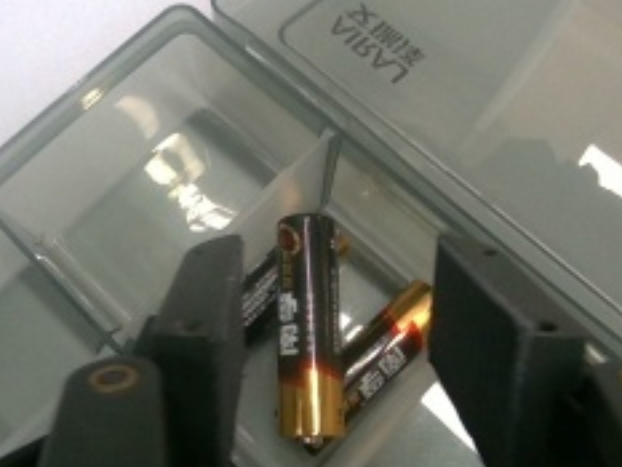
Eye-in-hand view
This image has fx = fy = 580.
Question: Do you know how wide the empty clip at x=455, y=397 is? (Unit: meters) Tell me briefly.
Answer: I can't answer that: there isn't an empty clip in the photo.

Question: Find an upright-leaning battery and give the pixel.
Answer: x=308, y=326

